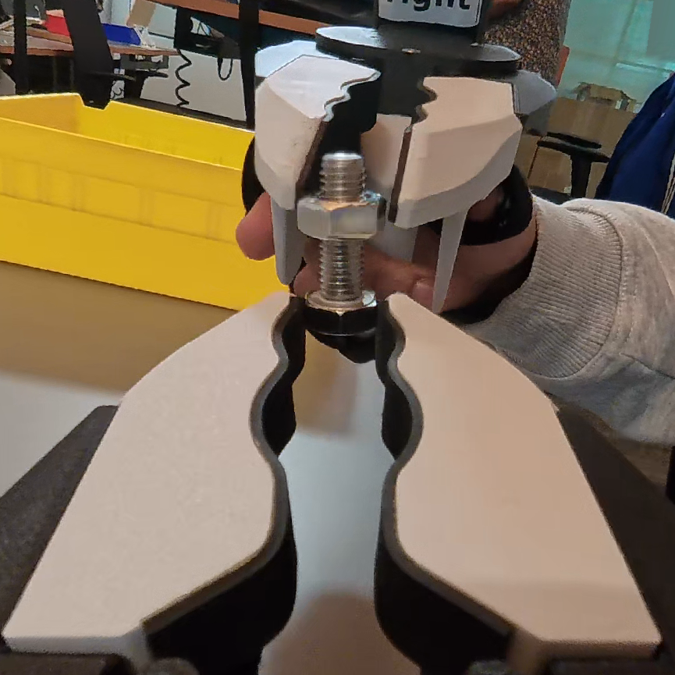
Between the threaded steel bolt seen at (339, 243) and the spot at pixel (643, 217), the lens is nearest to the threaded steel bolt seen at (339, 243).
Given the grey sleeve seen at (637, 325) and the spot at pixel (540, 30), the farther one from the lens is the spot at pixel (540, 30).
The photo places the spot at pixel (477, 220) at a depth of 0.23 meters.
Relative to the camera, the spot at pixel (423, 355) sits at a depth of 0.11 meters.
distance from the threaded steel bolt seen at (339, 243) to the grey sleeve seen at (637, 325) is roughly 0.21 meters
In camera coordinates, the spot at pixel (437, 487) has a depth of 0.08 meters.
